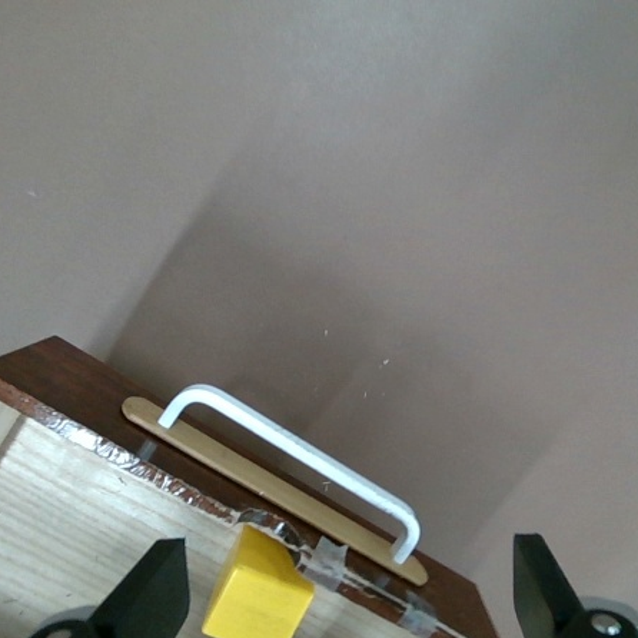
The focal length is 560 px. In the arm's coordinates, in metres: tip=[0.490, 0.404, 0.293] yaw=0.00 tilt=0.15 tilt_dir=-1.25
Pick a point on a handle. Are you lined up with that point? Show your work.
Handle: pixel (292, 452)
Where the gripper would land: (353, 327)
Error right in the image ~ -0.035 m
Error up in the image ~ -0.038 m
Image right, in the arm's axes = (cos(yaw), sin(yaw)) = (cos(0.00), sin(0.00)) = (1.000, 0.000)
Image up, in the arm's axes = (-sin(yaw), cos(yaw)) = (0.000, 1.000)
Move = error right * image right + error up * image up = -0.035 * (1.000, 0.000) + (-0.038) * (0.000, 1.000) = (-0.035, -0.038) m
Goal = tip + move = (0.490, 0.404) + (-0.035, -0.038) = (0.455, 0.366) m
Length of the move = sqrt((-0.035)**2 + (-0.038)**2) = 0.052 m
Lined up (within 0.02 m)? 0.052 >= 0.02, so no
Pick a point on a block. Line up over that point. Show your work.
Block: pixel (256, 597)
Where the gripper would land: (353, 327)
Error right in the image ~ -0.056 m
Error up in the image ~ -0.114 m
Image right, in the arm's axes = (cos(yaw), sin(yaw)) = (cos(0.00), sin(0.00)) = (1.000, 0.000)
Image up, in the arm's axes = (-sin(yaw), cos(yaw)) = (0.000, 1.000)
Move = error right * image right + error up * image up = -0.056 * (1.000, 0.000) + (-0.114) * (0.000, 1.000) = (-0.056, -0.114) m
Goal = tip + move = (0.490, 0.404) + (-0.056, -0.114) = (0.434, 0.290) m
Length of the move = sqrt((-0.056)**2 + (-0.114)**2) = 0.127 m
Already lined up (within 0.02 m)? 0.127 >= 0.02, so no
